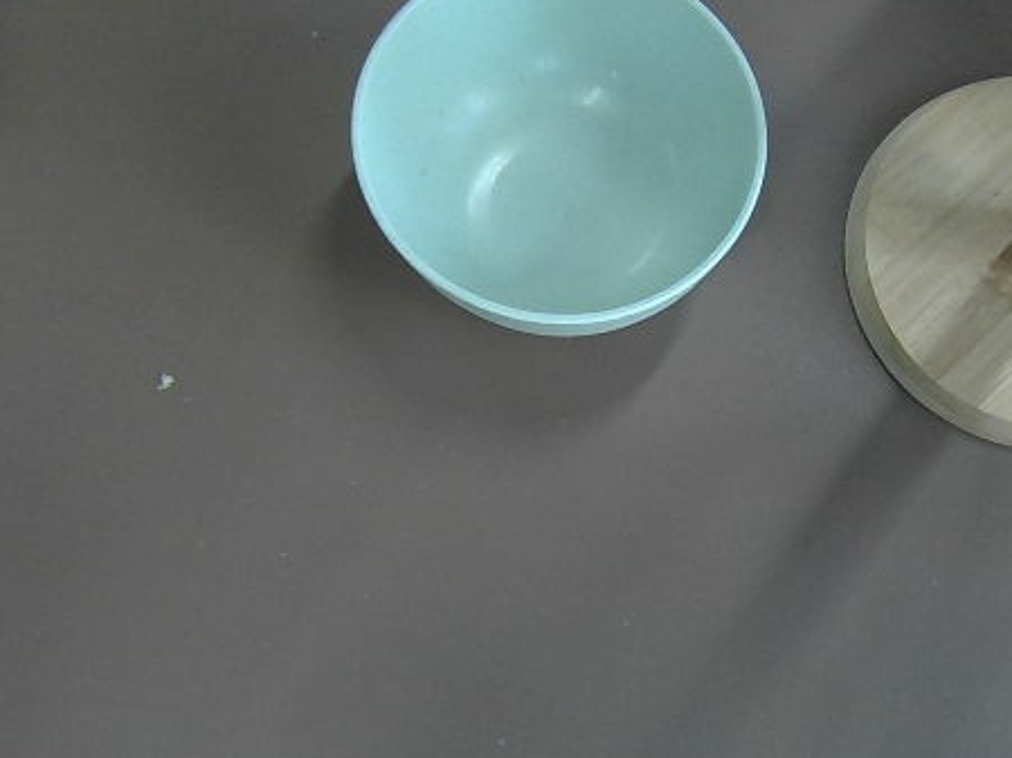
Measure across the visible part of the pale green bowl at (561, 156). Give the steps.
Physical size ≈ 13.1 cm
Edge pixels: (356, 166), (765, 166)
Size in pixels = 765 - 356 = 409 px
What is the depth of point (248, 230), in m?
0.382
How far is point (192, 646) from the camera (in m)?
0.351
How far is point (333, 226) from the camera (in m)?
0.385
